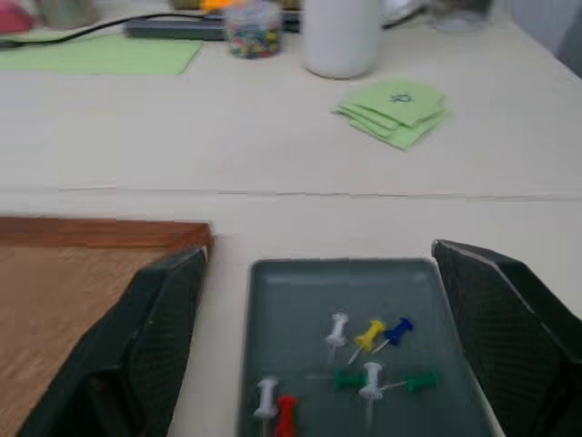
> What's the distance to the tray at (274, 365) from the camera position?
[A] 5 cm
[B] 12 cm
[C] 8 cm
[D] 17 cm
[D]
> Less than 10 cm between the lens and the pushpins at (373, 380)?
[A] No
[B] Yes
[A]
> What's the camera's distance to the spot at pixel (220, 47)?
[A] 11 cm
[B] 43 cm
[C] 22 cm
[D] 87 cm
[B]
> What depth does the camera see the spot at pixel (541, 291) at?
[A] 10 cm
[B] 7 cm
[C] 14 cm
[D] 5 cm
[B]
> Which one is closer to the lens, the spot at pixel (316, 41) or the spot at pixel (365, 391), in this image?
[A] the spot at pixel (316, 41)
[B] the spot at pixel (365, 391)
[B]
